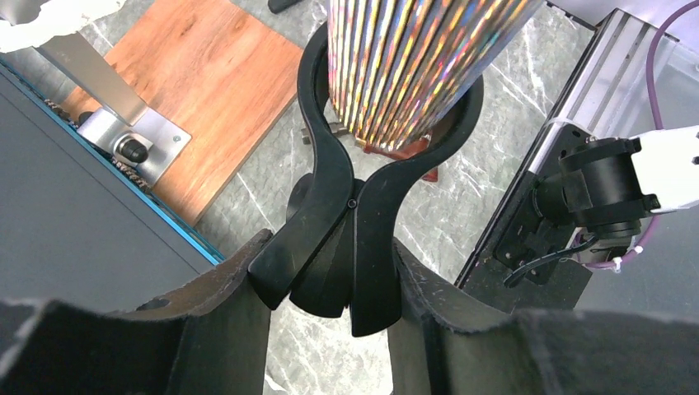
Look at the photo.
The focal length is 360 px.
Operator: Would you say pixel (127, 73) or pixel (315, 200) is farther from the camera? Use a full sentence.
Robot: Of pixel (127, 73) and pixel (315, 200), the one with the larger depth is pixel (127, 73).
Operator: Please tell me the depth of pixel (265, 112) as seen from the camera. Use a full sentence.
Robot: The distance from the camera to pixel (265, 112) is 433 mm.
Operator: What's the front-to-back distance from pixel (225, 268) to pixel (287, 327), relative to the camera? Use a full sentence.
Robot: Along the optical axis, pixel (287, 327) is offset behind pixel (225, 268) by 300 mm.
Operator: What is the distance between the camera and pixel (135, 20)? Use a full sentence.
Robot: Pixel (135, 20) has a depth from the camera of 460 mm.
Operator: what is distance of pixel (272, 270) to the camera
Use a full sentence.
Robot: Pixel (272, 270) lies at roughly 99 mm from the camera.
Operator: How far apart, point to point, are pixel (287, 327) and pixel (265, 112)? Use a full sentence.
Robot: The real-world distance between pixel (287, 327) and pixel (265, 112) is approximately 255 mm.
